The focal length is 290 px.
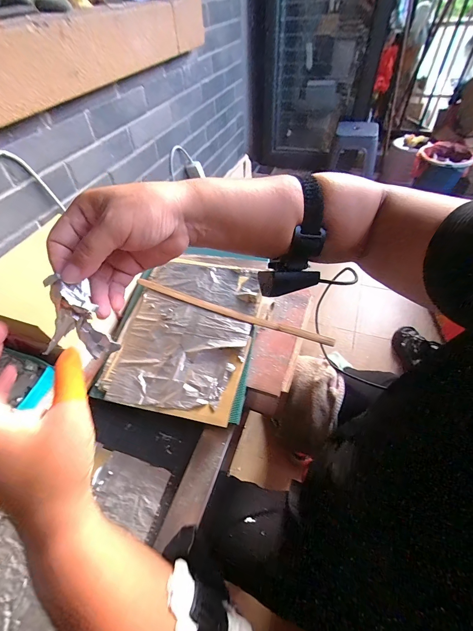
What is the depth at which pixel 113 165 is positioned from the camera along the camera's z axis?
75.4 cm

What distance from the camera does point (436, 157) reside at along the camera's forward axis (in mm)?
1736

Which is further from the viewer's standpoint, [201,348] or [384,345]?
[384,345]

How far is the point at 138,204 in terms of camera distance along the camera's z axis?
22.0cm

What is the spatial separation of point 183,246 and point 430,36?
267.3 centimetres

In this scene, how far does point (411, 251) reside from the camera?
313mm

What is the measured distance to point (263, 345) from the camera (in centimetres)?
49.5

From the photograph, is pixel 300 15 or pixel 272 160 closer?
pixel 300 15

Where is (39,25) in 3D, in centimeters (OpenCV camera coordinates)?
(-33.1, -48.6, 49.0)

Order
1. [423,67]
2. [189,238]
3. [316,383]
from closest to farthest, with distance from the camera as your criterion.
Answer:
[189,238], [316,383], [423,67]

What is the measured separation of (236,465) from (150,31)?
46.95 inches

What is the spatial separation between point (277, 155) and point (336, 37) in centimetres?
72.7

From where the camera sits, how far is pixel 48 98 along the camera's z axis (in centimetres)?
52.6

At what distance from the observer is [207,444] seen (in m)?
0.417

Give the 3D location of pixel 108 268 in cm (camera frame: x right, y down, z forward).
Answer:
(-11.8, -4.3, 27.0)

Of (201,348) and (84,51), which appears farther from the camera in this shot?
(84,51)

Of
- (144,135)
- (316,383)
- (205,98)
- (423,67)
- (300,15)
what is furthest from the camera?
(423,67)

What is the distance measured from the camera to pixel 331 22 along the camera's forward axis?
168.2 cm

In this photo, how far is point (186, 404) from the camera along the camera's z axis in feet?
1.348

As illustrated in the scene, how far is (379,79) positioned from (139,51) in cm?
172.5

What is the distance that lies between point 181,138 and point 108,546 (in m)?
1.143

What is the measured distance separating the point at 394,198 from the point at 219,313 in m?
0.288

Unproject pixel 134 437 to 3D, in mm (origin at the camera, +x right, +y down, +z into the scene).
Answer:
(-151, 181, 434)
